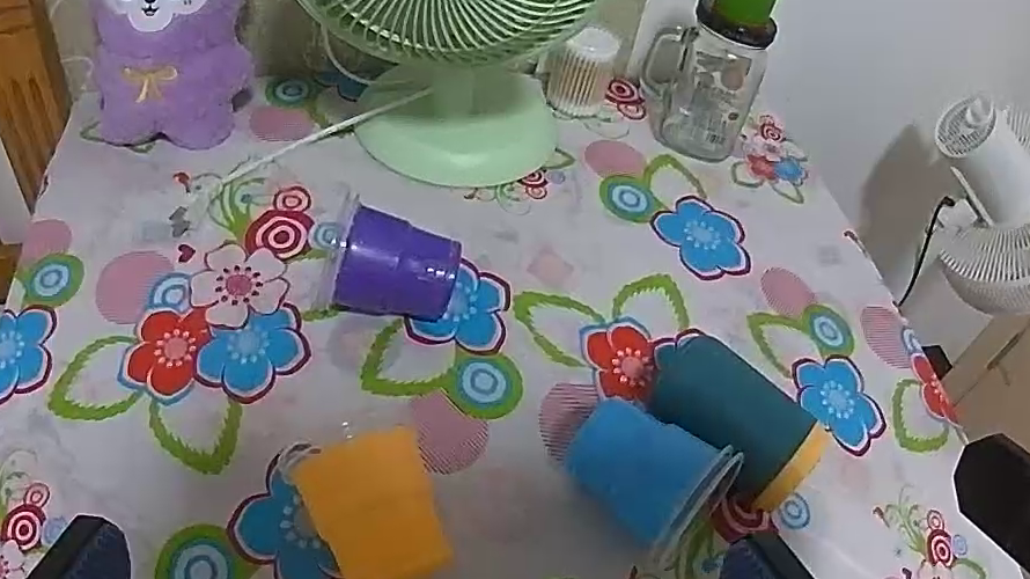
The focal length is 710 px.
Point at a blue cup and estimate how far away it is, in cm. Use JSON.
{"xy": [646, 468], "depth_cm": 34.7}
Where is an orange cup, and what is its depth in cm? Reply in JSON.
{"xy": [374, 508], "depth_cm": 32.6}
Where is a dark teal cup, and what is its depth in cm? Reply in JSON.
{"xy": [733, 416], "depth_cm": 38.1}
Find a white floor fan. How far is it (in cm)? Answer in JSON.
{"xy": [1022, 219], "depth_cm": 63.1}
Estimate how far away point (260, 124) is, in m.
0.59
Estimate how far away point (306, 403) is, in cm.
42.5
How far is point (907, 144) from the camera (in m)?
0.81
